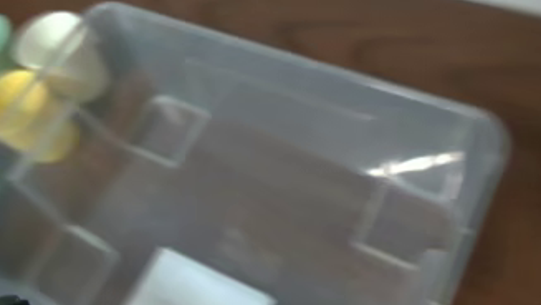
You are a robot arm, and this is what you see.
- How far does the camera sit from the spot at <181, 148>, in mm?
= 565
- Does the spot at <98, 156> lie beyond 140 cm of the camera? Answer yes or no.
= No.
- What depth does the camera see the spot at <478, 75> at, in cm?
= 53.0
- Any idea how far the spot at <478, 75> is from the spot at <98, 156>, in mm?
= 406
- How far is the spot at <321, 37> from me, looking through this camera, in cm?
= 59.8
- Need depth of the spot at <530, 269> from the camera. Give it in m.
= 0.432
